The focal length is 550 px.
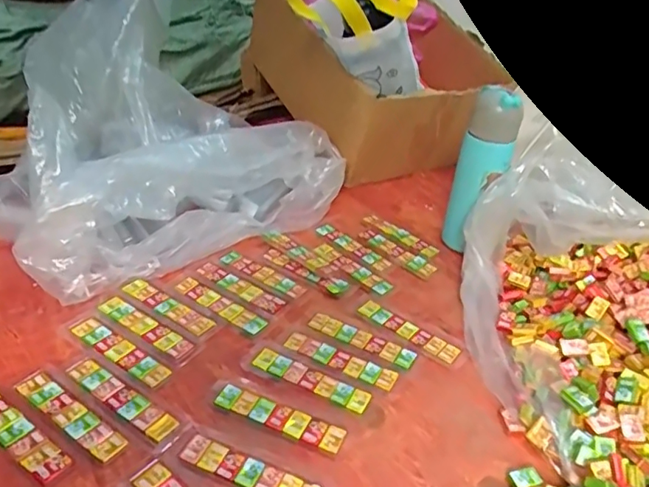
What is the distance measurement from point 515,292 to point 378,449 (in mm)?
287

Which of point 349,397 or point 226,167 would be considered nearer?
point 349,397

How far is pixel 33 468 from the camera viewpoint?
0.428 metres

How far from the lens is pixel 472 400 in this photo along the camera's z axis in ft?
1.769

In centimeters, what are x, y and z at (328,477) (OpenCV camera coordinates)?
(0.3, 19.1, 45.1)

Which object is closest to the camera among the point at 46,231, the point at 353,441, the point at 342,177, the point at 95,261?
the point at 353,441

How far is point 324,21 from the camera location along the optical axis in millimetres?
793

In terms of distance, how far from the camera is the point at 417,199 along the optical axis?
886 millimetres

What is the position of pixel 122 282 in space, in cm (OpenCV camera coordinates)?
(-23.0, 4.4, 62.9)

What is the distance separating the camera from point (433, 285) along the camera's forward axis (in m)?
0.689

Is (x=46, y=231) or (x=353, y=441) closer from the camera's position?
(x=353, y=441)

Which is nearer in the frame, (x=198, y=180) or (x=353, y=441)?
(x=353, y=441)

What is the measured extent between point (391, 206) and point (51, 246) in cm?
48.3

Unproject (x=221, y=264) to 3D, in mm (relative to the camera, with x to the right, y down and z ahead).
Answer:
(-127, 26, 682)

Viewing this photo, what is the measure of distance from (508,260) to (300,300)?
0.937 ft

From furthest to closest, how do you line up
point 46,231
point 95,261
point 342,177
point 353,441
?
point 342,177, point 95,261, point 46,231, point 353,441

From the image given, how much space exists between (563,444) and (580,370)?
0.331ft

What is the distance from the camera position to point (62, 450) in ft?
1.447

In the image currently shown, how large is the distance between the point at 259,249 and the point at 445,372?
0.933ft

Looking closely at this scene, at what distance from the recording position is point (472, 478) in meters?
0.467

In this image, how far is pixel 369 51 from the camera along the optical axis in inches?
29.32

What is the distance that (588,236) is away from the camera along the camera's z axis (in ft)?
1.979

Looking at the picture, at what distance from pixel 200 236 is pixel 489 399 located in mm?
380
